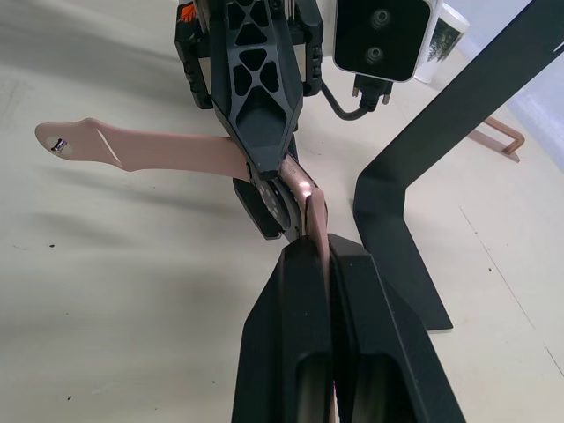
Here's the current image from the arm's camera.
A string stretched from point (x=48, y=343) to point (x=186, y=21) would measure 0.14 m.
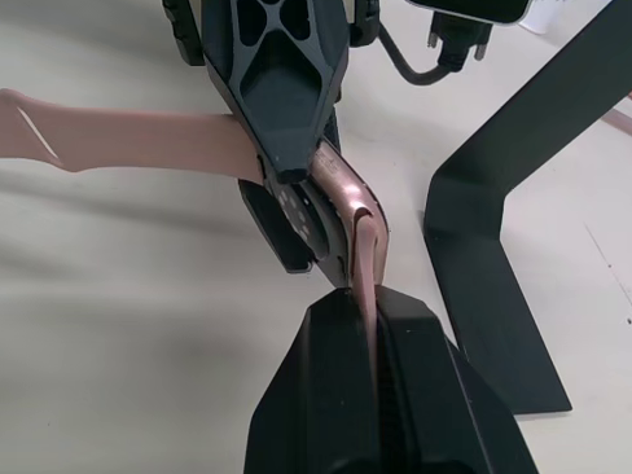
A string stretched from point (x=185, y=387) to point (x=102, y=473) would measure 0.03 m.
